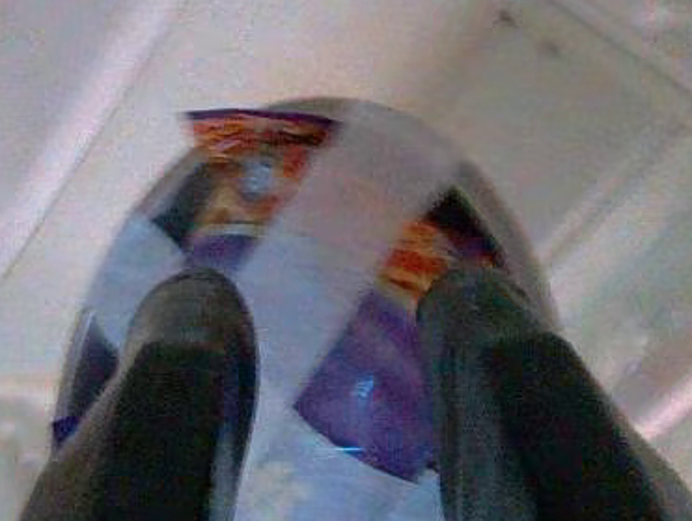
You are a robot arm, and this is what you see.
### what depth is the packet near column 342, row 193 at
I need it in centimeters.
about 15.0 centimeters

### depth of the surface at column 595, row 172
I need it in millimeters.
about 357 millimeters

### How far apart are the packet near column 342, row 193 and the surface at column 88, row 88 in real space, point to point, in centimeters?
about 17.7 centimeters

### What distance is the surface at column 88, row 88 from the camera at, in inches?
about 11.2 inches

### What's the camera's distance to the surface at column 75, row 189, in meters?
about 0.315 meters

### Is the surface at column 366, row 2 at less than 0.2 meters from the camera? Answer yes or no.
no

